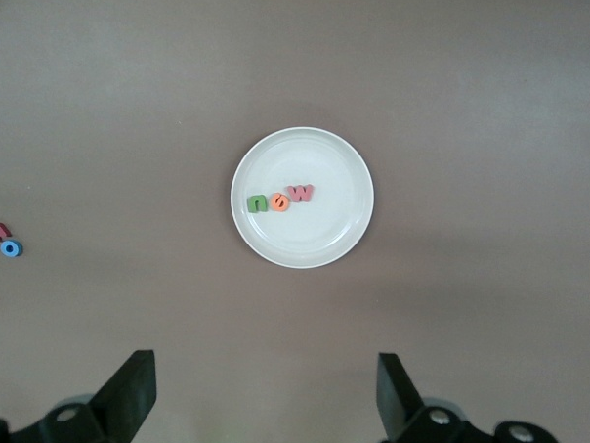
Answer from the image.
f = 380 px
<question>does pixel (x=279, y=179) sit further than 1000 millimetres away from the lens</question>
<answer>no</answer>
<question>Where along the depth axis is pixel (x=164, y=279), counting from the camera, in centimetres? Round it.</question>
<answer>The depth is 57 centimetres.</answer>
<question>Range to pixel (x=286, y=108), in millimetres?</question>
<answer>521 millimetres.</answer>
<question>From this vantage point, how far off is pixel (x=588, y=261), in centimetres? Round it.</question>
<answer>57 centimetres.</answer>
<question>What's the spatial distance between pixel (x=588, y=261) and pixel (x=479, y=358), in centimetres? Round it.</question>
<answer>Close to 22 centimetres.</answer>
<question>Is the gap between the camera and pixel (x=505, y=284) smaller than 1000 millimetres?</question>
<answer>yes</answer>
